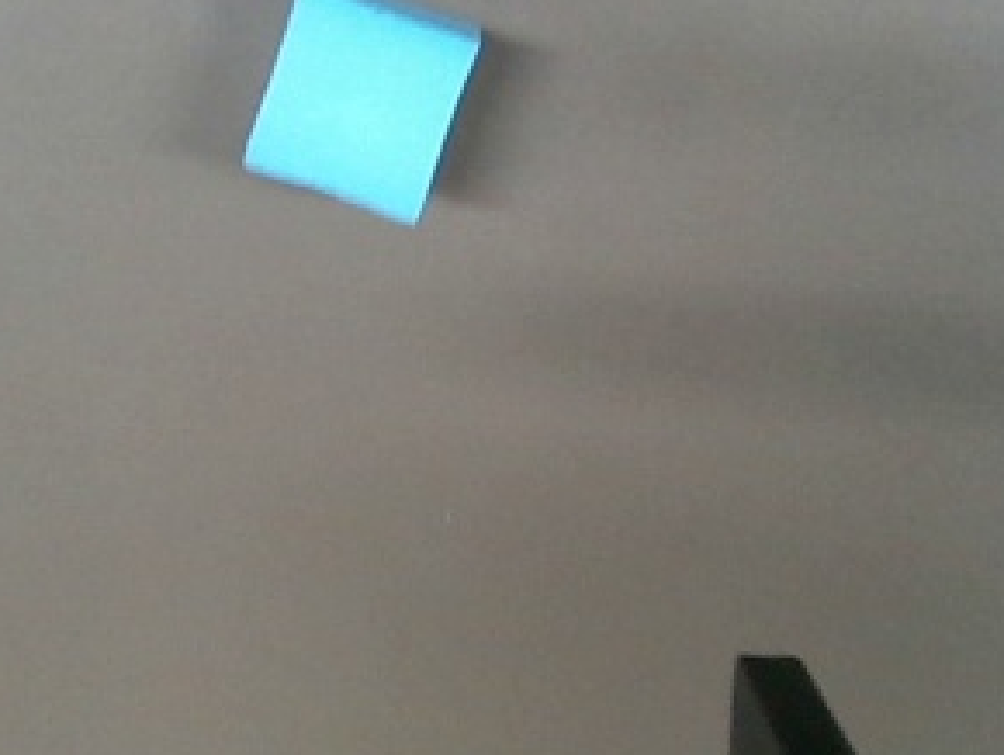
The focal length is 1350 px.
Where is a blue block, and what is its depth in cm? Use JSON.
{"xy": [368, 70], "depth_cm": 42.0}
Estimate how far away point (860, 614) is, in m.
0.518
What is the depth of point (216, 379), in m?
0.507
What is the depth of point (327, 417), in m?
0.509
